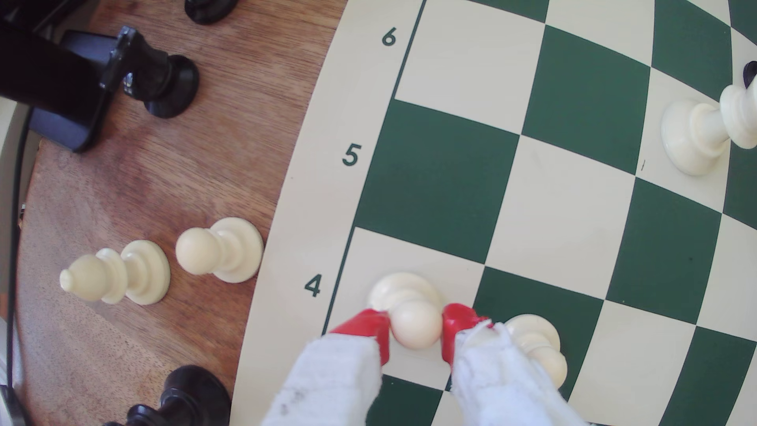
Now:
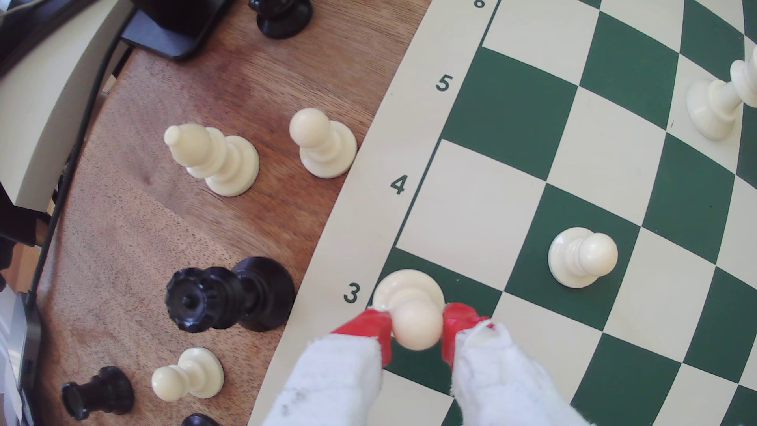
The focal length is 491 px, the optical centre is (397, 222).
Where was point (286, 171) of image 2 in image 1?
[196, 275]
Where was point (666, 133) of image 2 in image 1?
[636, 178]
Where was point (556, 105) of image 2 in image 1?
[494, 163]
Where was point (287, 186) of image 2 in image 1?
[201, 291]
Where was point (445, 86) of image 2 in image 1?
[353, 160]
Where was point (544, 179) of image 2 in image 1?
[482, 262]
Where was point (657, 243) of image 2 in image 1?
[624, 314]
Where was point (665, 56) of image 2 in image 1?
[633, 75]
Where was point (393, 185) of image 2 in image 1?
[307, 286]
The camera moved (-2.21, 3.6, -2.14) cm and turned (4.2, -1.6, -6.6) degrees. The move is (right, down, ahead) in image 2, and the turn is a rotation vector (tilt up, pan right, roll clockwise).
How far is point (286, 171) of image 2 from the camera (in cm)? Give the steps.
Match in image 1: (196, 275)
Lens distortion: too large to triangulate
Depth by eye ≈ 15.7 cm
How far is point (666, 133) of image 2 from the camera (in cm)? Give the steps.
Match in image 1: (636, 178)
Lens distortion: too large to triangulate
Depth by eye ≈ 14.4 cm
